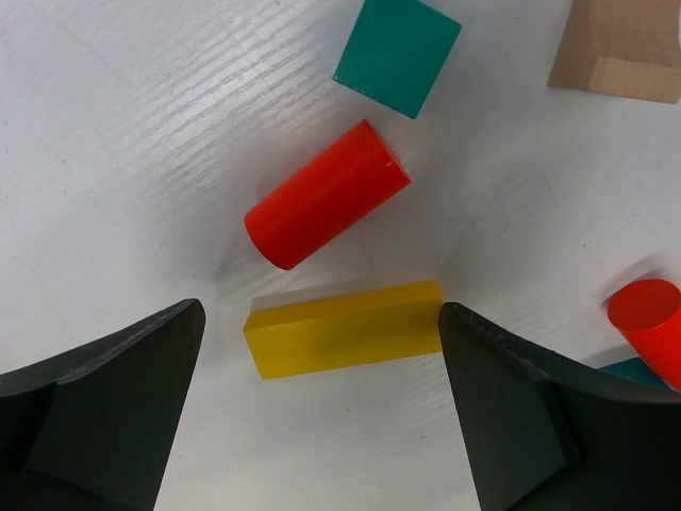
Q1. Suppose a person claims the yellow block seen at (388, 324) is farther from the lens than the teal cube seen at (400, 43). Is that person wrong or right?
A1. right

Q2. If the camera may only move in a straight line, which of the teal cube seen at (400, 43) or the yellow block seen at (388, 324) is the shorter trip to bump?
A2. the teal cube

